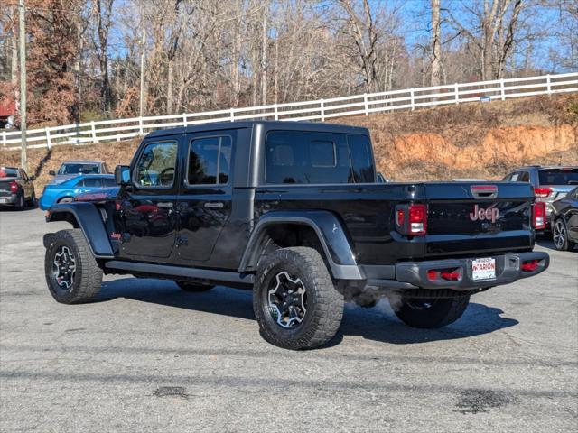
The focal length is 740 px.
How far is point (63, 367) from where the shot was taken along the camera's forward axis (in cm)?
584

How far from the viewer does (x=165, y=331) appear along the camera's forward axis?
7.16m

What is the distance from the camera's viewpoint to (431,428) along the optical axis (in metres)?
4.41

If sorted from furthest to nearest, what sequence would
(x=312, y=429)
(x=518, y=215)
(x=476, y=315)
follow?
(x=476, y=315), (x=518, y=215), (x=312, y=429)

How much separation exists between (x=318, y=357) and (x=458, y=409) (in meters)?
1.59

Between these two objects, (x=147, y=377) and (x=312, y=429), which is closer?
(x=312, y=429)

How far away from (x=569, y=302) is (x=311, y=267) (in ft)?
13.8

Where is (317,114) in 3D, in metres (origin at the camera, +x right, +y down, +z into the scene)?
(1.72, -6.20, 44.69)

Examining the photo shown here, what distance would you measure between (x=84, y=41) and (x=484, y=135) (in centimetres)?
2836

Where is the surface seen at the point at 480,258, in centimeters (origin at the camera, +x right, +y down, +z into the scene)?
(155, 34, 596)

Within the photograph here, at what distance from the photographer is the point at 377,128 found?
3634cm

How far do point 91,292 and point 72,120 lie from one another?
1620 inches

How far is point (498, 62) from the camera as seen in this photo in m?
43.8

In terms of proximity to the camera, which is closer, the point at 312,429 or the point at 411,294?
the point at 312,429

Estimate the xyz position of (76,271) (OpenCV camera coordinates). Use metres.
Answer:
(-2.44, 0.64, 8.48)

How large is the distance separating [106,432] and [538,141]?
3264cm

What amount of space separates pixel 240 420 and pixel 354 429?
27.8 inches

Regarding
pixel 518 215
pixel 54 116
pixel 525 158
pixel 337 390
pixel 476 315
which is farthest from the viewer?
pixel 54 116

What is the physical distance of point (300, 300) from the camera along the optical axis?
20.7 feet

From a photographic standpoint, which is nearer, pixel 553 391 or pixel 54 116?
pixel 553 391

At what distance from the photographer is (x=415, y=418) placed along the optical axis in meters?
4.59

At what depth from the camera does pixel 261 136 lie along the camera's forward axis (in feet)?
22.5

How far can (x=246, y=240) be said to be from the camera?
6.73m
